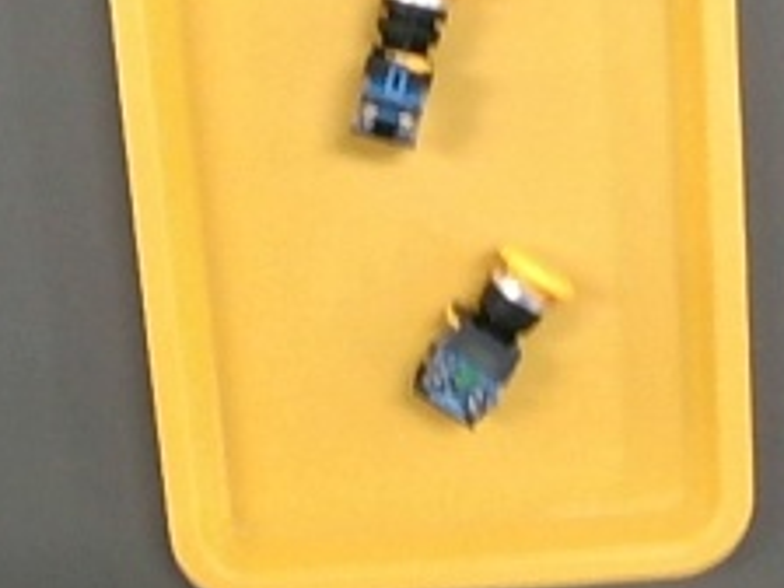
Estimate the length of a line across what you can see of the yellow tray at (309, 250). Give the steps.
Physical size: about 26.5 cm
Edges: (139, 236), (739, 190)
Size in pixels = sqrt((739 - 139)^2 + (236 - 190)^2) = 602 px
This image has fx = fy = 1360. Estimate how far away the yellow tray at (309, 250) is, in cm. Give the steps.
Distance = focal length * physical size / size in pixels = 1360 * 26.5 / 602 = 59.9 cm
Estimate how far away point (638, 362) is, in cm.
62.8
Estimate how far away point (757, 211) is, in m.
0.617
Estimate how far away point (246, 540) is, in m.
0.642
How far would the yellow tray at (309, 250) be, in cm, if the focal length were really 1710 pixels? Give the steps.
Distance = focal length * physical size / size in pixels = 1710 * 26.5 / 602 = 75.3 cm
